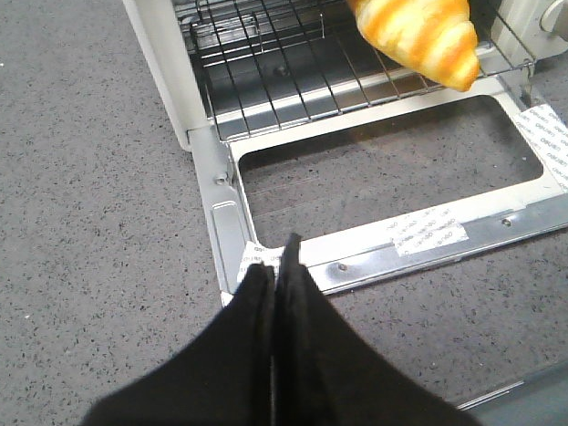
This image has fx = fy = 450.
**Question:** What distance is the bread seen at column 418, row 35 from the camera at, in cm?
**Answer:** about 31.0 cm

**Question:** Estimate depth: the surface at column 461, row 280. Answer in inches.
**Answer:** about 13.0 in

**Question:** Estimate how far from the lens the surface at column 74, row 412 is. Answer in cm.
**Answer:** about 30.0 cm

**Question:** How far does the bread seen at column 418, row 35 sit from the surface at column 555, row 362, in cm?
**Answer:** about 23.6 cm

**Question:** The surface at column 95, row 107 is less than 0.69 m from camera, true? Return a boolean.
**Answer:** true

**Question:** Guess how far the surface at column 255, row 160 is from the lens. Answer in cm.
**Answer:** about 39.7 cm

